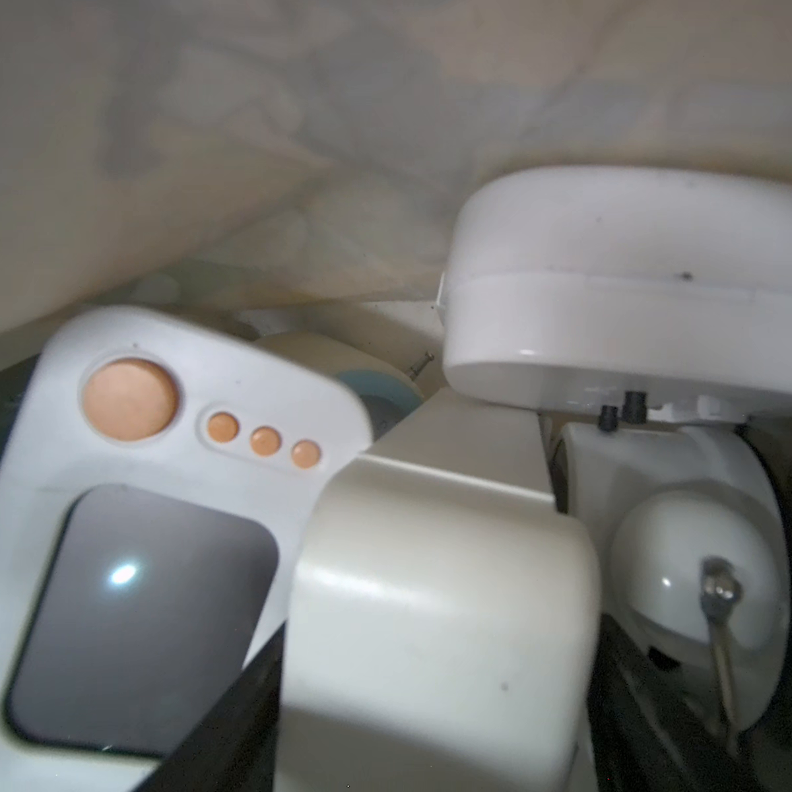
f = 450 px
* **sideways offset of the alarm clock at (130, 548) from fingertips (inches):** left by 2.5
* **TCP correction for the white rounded case at (645, 301) (inches):** right by 1.2 and up by 2.7
* **up-down alignment to the alarm clock at (130, 548), tool frame (inches):** up by 0.9
* **the white rounded case at (645, 301) depth from viewpoint (inches):** 2.9
